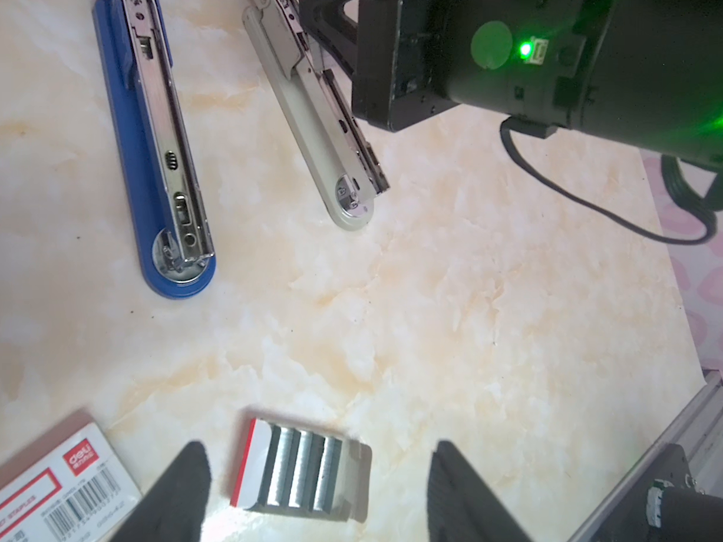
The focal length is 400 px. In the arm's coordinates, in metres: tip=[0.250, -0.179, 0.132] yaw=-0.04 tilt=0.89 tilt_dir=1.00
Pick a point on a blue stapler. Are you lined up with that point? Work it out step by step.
Blue stapler: at (164, 197)
Spot straight below the gripper: (179, 407)
Gap right in the image ≈ -0.022 m
Gap up in the image ≈ 0.092 m
Image right, in the arm's axes = (cos(yaw), sin(yaw)) = (cos(-0.04), sin(-0.04)) = (0.999, -0.040)
Image up, in the arm's axes = (-sin(yaw), cos(yaw)) = (0.040, 0.999)
Move = gap right · image right + gap up · image up = -0.022 · (0.999, -0.040) + 0.092 · (0.040, 0.999) = (-0.018, 0.093) m
Target = tip + move = (0.250, -0.179) + (-0.018, 0.093) = (0.232, -0.086) m
Distance to move = √((-0.018)² + 0.093²) = 0.095 m
Lined up (within 0.02 m)? 0.095 ≥ 0.02, so no
